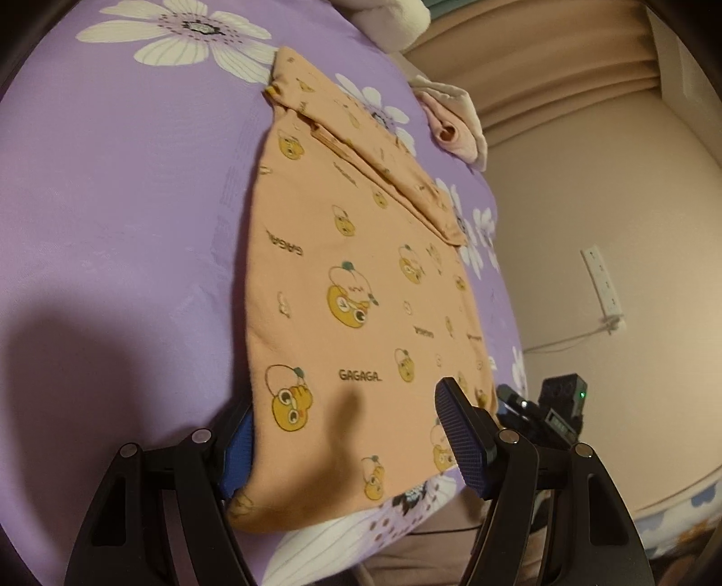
The z-distance from the camera to the spot at (141, 286) is 8.2 centimeters.
Along the camera's viewing axis, the spot at (496, 166) is 135.8 centimeters out.
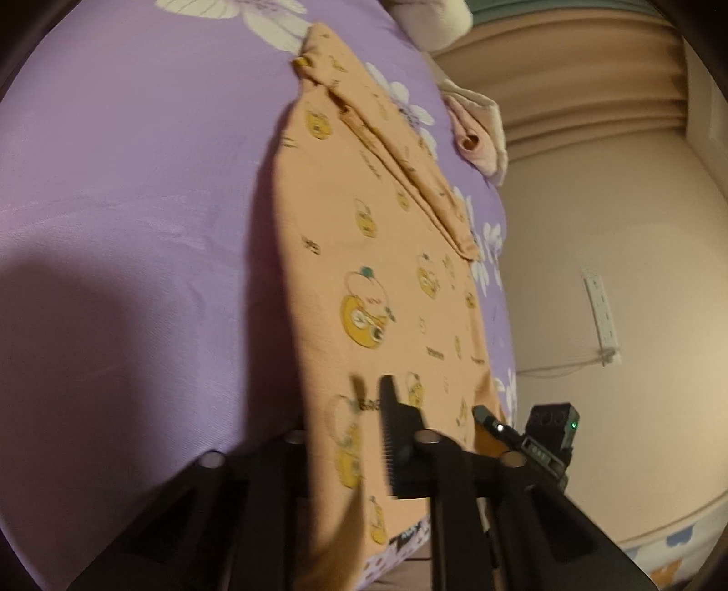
The z-distance from the camera to the spot at (355, 205) is 16.1 centimeters.
Along the camera's viewing axis, the spot at (305, 224) is 11.7 centimeters out.
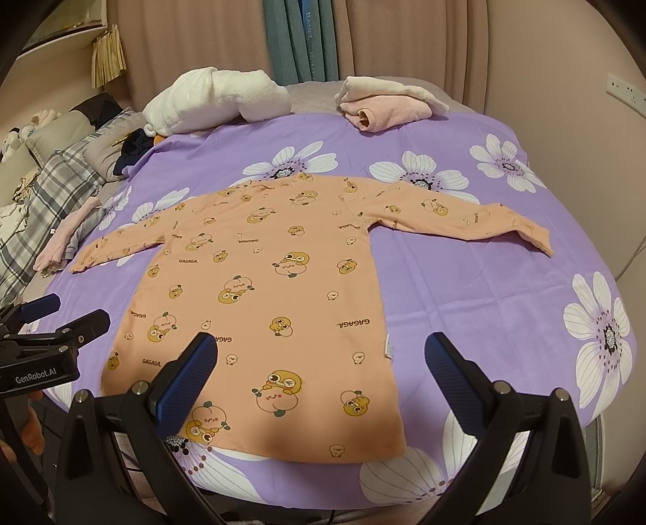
The z-distance from the camera to the spot at (281, 312) is 27.4 centimeters.
Along the camera's viewing axis, the spot at (470, 312) is 25.1 centimeters out.
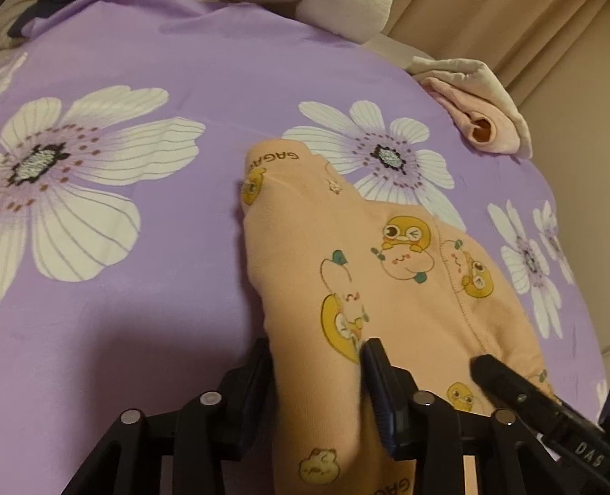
The z-distance from the camera to the spot at (507, 344) is 13.7 centimeters.
Along the camera's viewing axis, the spot at (511, 275) is 28.0 centimeters out.
